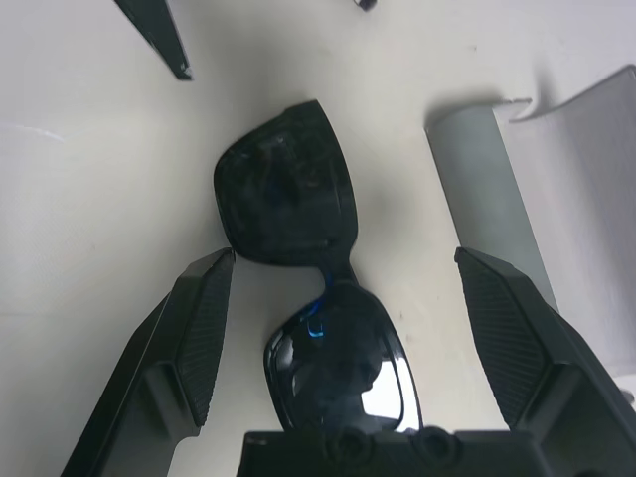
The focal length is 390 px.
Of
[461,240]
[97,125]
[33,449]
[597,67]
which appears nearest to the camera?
[33,449]

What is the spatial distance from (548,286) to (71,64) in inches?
9.14

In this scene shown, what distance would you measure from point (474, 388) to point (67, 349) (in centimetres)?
17.9

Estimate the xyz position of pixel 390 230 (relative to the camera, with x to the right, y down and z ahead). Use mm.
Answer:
(38, -4, 192)

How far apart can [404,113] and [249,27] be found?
0.09 metres

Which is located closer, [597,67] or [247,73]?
[247,73]

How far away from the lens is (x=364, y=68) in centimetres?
20.5

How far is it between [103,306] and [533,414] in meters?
0.14

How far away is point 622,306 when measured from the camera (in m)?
0.22

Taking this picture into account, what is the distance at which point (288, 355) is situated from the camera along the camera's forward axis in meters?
0.16

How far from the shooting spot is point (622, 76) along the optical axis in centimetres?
19.3

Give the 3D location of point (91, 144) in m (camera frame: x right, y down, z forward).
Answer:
(-0.090, -0.038, 0.158)

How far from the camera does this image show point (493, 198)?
188mm

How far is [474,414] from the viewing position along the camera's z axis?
0.19 m

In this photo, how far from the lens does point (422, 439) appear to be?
0.06 metres

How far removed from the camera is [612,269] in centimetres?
21.8

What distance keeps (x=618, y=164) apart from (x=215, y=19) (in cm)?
21.8

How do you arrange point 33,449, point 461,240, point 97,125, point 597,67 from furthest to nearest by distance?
point 597,67, point 461,240, point 97,125, point 33,449

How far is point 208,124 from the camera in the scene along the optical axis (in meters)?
0.17

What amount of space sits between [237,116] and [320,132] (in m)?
0.04

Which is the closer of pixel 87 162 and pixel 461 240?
pixel 87 162

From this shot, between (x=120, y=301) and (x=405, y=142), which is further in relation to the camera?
(x=405, y=142)

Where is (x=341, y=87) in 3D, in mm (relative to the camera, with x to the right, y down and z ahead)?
(15, -76, 198)
